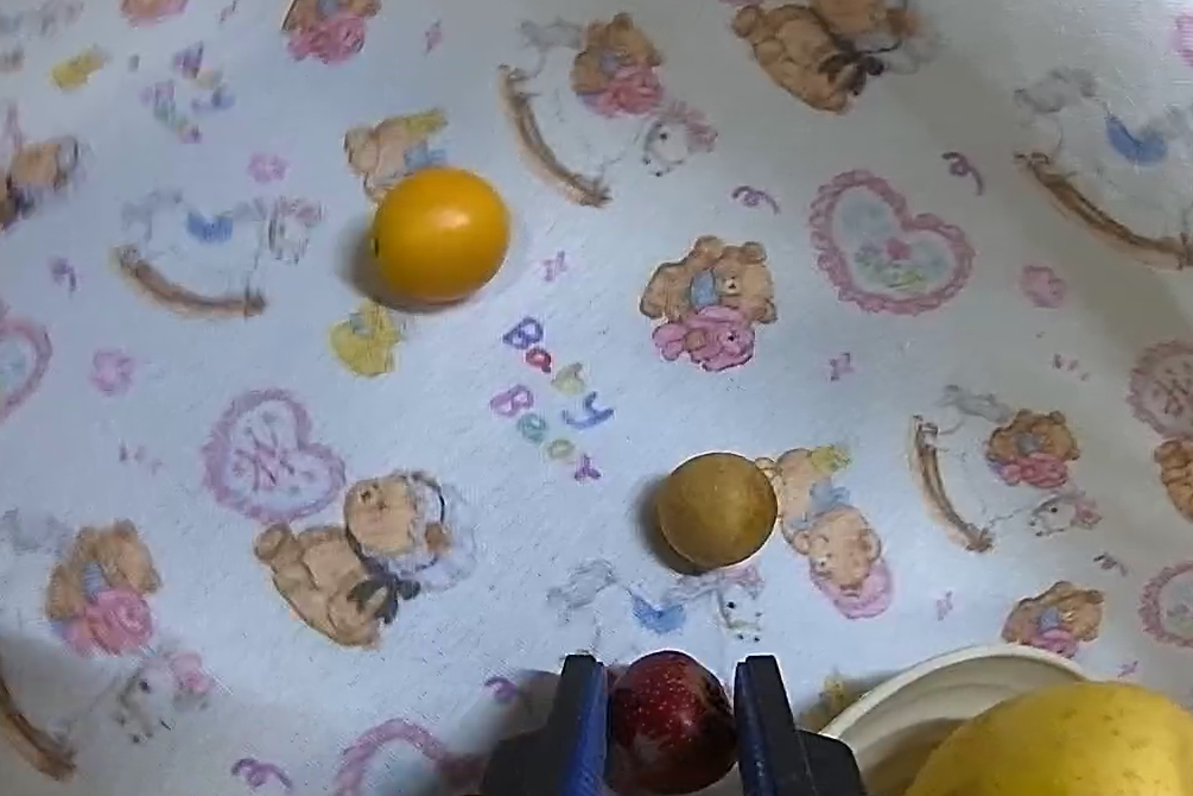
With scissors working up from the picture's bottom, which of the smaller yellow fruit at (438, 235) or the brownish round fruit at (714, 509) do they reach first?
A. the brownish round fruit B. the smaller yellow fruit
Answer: A
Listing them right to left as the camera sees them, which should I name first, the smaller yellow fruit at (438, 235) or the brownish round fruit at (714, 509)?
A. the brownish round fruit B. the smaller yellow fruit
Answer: A
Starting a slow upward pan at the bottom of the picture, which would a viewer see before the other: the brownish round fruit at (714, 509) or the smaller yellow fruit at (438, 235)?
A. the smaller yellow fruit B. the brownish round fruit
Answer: B
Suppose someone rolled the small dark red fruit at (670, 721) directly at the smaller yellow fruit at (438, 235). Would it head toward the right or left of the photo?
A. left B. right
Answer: A
